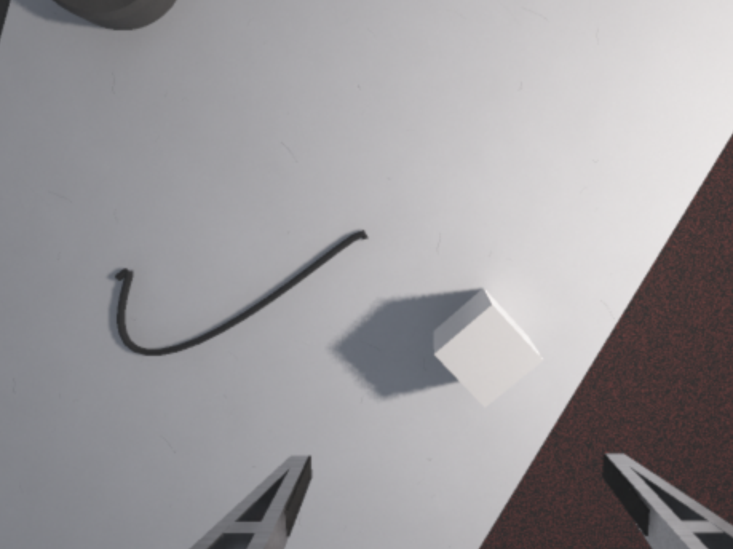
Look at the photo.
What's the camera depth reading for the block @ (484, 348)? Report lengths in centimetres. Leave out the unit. 25.3
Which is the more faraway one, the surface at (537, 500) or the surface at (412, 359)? surface at (537, 500)
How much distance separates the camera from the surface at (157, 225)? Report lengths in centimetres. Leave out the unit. 31.4
